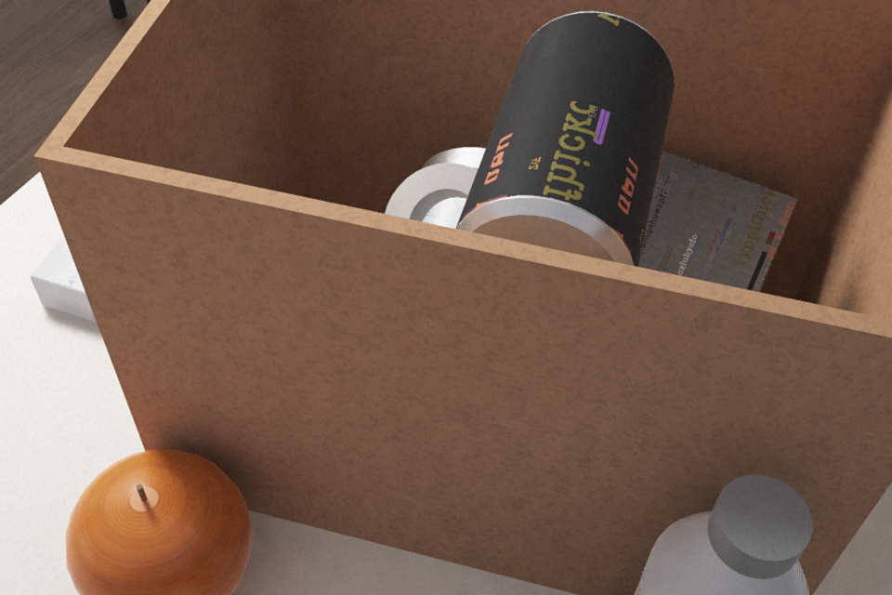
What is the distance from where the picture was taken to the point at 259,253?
0.35 meters

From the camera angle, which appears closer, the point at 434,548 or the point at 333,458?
the point at 333,458

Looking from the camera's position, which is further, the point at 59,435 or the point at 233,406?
the point at 59,435

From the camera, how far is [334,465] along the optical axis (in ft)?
1.49

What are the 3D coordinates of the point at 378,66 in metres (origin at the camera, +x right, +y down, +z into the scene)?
(-0.034, -0.117, 0.533)

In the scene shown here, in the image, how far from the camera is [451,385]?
15.14 inches

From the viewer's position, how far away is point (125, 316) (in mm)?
407

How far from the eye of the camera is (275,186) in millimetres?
570

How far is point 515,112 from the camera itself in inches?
15.36

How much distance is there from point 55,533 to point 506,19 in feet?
1.06

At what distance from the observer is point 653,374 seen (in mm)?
349

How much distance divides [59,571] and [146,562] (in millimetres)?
91

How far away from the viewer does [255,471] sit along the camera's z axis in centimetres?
47.7

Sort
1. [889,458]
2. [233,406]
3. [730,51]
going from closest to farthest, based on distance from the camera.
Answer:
[889,458] < [233,406] < [730,51]

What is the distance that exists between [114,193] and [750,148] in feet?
1.00

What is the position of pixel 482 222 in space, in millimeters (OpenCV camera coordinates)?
(12, -25, 356)

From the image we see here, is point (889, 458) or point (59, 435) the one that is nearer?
point (889, 458)

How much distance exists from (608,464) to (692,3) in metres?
0.21

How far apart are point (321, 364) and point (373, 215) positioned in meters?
0.09

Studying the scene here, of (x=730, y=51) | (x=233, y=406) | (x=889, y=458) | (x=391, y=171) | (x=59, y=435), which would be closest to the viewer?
(x=889, y=458)

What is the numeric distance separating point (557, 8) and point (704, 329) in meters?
0.21

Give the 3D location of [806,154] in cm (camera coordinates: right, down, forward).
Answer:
(17.3, -6.8, 50.5)

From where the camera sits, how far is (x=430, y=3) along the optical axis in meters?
0.50
